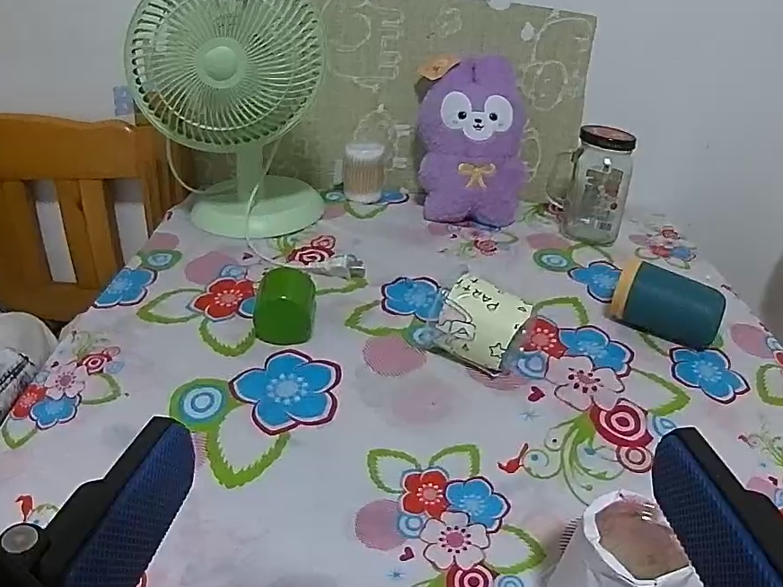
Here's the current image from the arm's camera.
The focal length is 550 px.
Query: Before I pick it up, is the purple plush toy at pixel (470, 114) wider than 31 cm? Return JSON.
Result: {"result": false}
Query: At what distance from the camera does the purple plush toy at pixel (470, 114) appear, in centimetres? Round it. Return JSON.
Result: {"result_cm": 67}
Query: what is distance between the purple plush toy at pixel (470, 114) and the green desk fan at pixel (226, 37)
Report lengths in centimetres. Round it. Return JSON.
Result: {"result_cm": 32}
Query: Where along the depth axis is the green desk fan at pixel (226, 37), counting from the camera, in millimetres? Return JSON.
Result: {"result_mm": 487}
